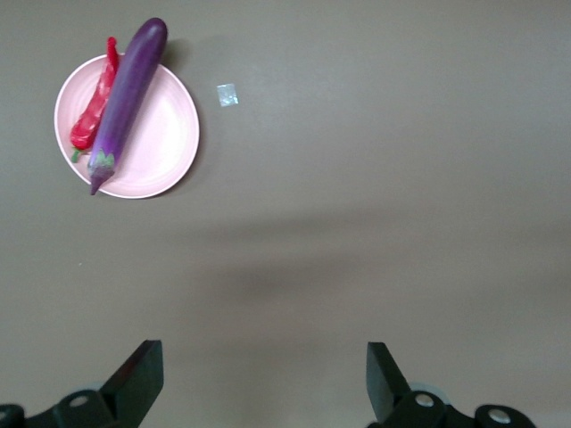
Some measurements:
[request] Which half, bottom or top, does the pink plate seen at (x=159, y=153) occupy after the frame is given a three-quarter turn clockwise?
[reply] bottom
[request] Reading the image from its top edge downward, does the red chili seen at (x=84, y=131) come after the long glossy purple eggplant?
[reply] yes
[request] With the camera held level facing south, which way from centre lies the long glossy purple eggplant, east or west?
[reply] east
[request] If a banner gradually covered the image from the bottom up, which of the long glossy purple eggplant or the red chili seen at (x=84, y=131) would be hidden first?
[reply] the red chili
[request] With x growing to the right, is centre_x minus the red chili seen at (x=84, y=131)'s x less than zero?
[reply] no
